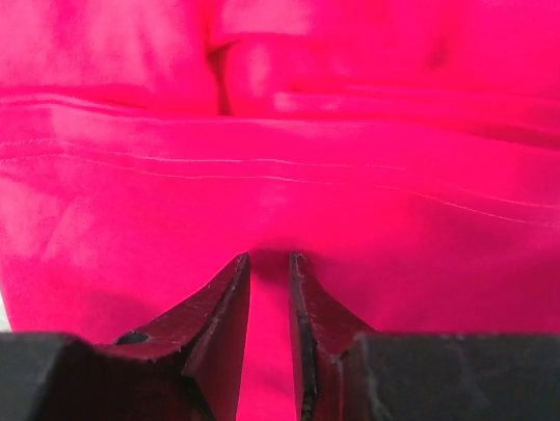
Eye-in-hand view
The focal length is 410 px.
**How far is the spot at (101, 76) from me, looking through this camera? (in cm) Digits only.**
14.5

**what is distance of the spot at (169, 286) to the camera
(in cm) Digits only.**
16.6

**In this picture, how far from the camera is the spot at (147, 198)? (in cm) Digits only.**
15.4

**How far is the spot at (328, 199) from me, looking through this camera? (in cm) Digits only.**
13.5

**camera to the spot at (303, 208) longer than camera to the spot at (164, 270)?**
no

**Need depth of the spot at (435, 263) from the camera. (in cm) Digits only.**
13.3

